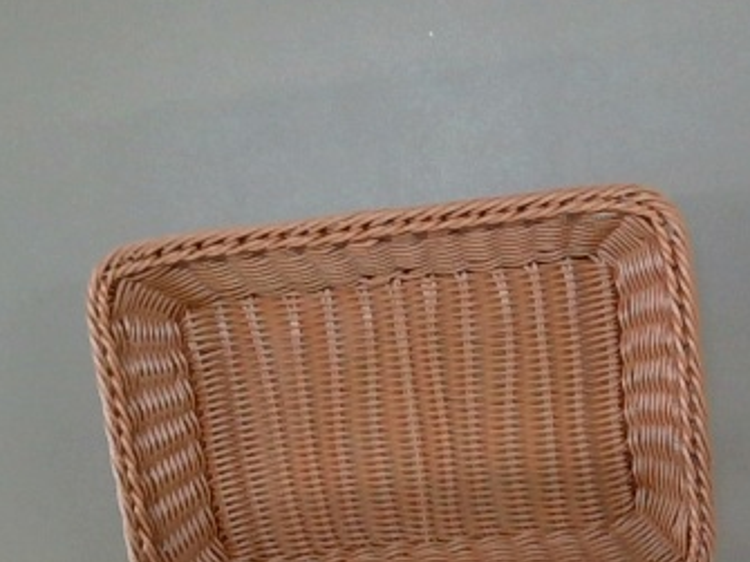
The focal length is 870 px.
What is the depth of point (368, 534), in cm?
56.8
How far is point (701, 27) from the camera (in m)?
0.526
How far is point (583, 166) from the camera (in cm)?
53.8
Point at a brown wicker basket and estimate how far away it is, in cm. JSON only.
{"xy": [399, 419], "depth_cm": 55.7}
